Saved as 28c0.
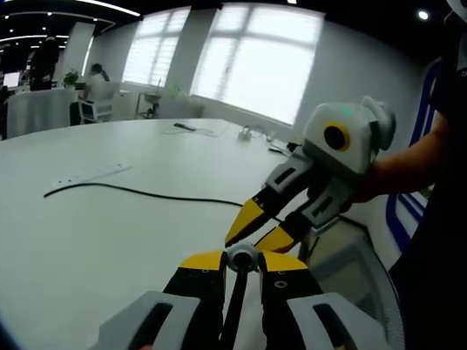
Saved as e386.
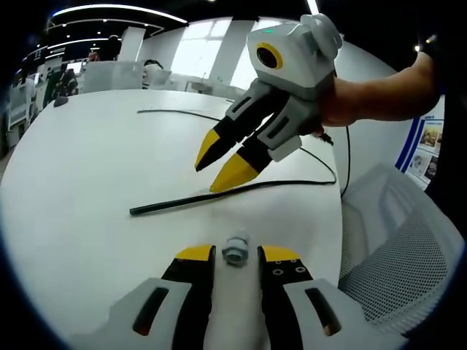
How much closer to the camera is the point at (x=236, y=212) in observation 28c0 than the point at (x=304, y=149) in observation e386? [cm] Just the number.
8.0
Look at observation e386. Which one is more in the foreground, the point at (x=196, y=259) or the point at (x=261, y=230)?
point at (x=196, y=259)
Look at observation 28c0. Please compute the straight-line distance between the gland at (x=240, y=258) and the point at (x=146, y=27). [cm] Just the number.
503.6
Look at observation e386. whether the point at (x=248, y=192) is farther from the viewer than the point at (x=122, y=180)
Yes
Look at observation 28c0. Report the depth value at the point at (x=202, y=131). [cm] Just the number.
133.3
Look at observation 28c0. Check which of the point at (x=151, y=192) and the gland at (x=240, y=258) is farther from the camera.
point at (x=151, y=192)
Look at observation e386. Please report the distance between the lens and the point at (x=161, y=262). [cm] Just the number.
10.0
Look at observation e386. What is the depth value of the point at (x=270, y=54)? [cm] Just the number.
9.7
